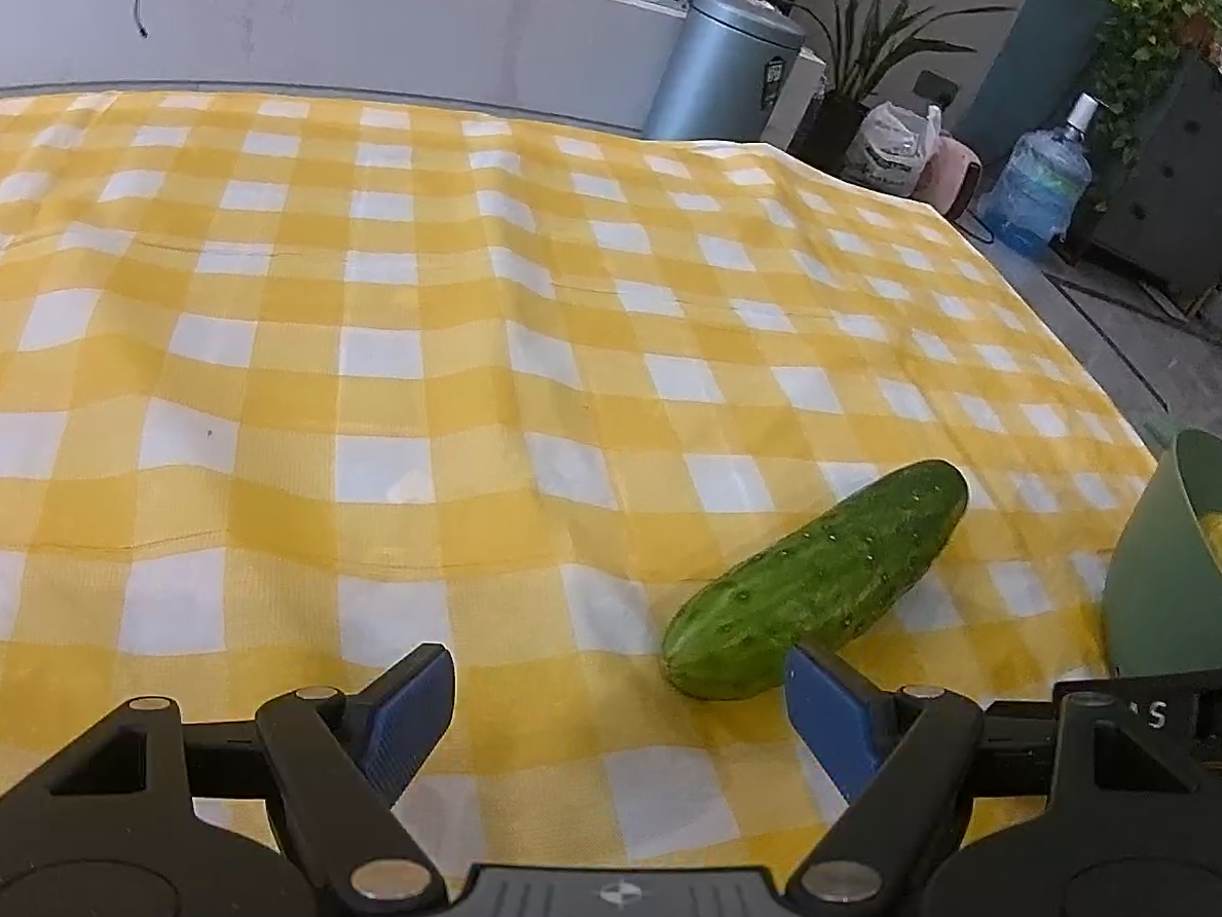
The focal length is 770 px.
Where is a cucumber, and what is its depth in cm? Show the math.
Position in the image: (817, 581)
Opposite edges: (787, 533), (852, 639)
Span in pixels = √((852 − 787)² + (639 − 533)²) = 124 px
Actual span ≈ 3.6 cm
Distance = focal length × actual span / span in pixels = 770 × 3.6 / 124 = 22.4 cm
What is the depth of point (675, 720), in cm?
19.3
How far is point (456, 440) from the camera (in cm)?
24.1
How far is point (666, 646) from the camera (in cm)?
19.7
